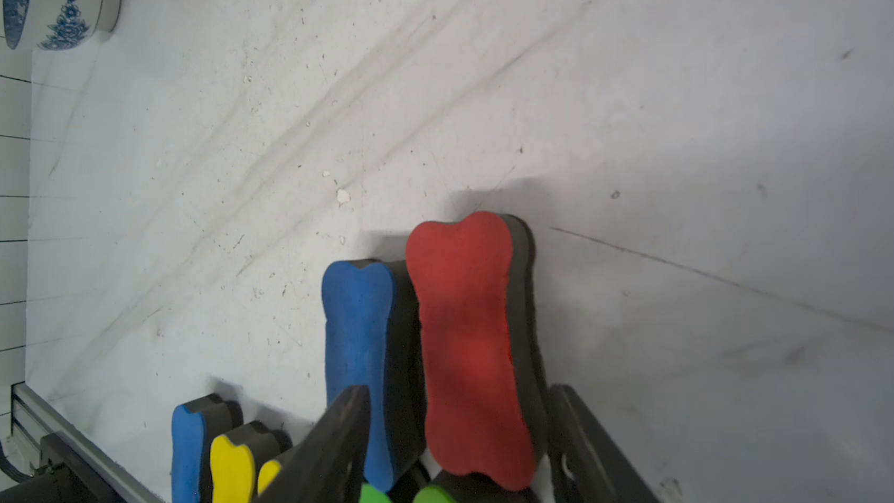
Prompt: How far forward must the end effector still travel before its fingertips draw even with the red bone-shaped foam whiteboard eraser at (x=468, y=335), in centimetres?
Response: 1.4 centimetres.

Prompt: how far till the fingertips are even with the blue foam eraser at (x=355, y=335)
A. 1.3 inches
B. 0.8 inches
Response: A. 1.3 inches

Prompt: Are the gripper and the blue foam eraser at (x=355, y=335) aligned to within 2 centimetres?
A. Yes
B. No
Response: B. No

